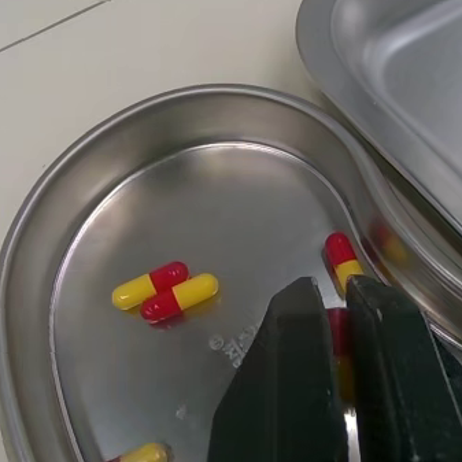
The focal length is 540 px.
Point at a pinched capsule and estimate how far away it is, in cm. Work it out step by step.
Pixel: (136, 291)
Edges: (113, 303), (186, 266)
Apparent span = sqrt((186 - 113)**2 + (303 - 266)**2) = 82 px
Actual span ~ 2.3 cm
Depth = focal length * actual span / apparent span = 540 * 2.3 / 82 = 15.1 cm
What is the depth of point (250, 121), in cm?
16.9
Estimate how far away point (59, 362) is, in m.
0.14
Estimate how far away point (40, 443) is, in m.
0.12
